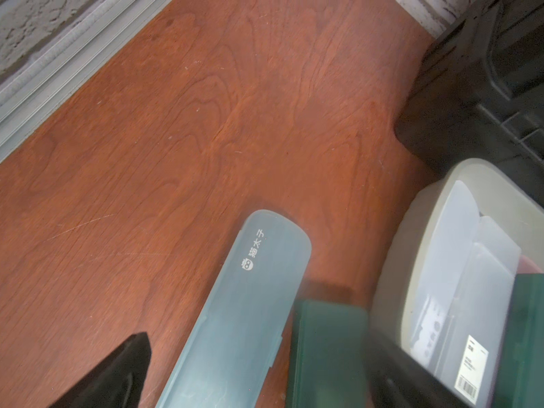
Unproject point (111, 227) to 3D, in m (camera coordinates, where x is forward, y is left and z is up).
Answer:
(0.197, 0.146, -0.020)

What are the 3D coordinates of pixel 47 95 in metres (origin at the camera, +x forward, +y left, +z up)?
(0.221, 0.230, 0.104)

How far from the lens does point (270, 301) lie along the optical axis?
0.211 m

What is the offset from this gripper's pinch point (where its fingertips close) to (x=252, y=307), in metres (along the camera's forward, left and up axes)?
(0.111, 0.012, -0.035)

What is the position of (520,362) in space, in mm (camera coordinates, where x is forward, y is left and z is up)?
(261, -269, -162)

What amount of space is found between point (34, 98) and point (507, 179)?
52.3 centimetres

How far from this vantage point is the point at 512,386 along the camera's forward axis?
0.256m

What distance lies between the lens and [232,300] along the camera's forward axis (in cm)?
19.9

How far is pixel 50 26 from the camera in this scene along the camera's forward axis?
23.2 centimetres

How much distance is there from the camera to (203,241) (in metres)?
0.220

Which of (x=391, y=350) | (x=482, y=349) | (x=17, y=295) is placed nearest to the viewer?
(x=391, y=350)

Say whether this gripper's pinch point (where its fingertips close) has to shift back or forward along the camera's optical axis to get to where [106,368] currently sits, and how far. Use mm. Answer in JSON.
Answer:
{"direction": "back", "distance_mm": 27}

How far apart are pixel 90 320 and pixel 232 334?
118 mm

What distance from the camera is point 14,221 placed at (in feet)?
0.577

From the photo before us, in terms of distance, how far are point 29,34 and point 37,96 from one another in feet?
0.186

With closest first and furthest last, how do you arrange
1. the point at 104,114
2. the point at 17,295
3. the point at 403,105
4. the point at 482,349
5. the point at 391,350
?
the point at 391,350
the point at 17,295
the point at 104,114
the point at 482,349
the point at 403,105

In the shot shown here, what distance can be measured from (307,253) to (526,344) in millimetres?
266

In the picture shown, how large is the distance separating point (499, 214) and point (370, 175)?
6.79 inches

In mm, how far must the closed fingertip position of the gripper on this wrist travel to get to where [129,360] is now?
47

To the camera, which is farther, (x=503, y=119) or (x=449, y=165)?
(x=449, y=165)

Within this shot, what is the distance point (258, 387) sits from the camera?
0.637 ft

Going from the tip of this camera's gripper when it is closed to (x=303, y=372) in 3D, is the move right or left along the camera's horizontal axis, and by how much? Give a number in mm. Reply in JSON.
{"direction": "right", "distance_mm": 33}

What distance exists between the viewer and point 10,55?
0.212m

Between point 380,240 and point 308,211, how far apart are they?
0.326 feet

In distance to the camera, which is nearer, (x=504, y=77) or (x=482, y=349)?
(x=504, y=77)

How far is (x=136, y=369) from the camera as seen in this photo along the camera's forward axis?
0.077 m

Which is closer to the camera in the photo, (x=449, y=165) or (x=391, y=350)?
(x=391, y=350)
